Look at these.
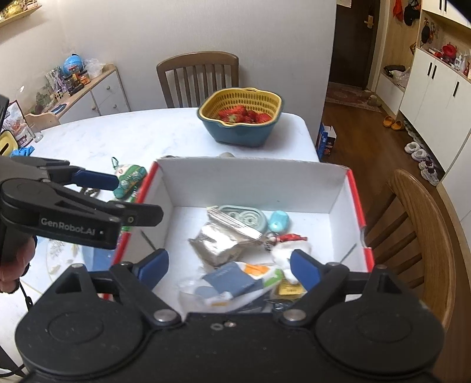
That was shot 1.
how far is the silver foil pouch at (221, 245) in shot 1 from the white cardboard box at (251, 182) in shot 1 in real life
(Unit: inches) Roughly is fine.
4 inches
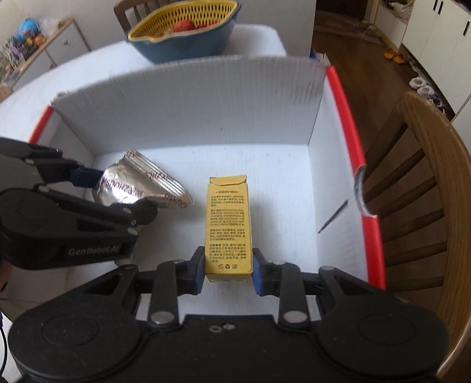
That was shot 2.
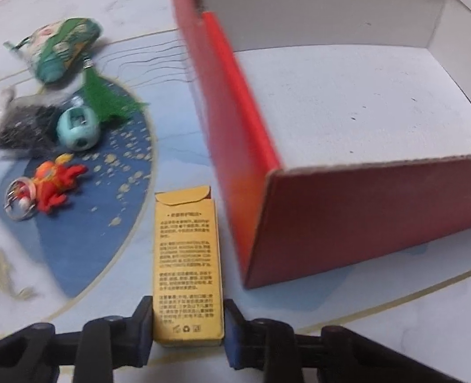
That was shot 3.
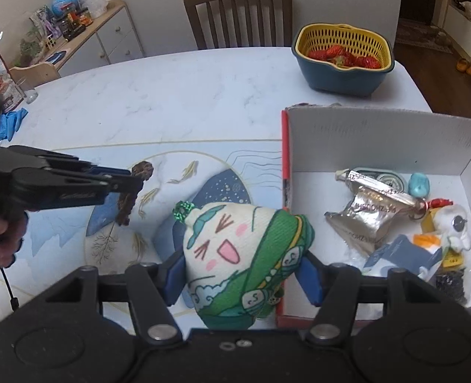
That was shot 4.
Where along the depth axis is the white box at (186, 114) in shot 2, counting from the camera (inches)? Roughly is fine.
8 inches
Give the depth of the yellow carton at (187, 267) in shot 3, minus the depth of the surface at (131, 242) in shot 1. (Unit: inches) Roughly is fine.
-4 inches
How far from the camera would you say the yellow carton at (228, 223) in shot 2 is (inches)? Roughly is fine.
5 inches
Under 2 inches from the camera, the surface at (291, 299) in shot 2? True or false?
False
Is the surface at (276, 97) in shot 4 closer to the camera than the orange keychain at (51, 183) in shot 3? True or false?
False
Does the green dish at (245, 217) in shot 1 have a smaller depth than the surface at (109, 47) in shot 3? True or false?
False
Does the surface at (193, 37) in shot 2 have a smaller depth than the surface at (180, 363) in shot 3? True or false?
False
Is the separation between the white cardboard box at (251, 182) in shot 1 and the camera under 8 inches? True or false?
False
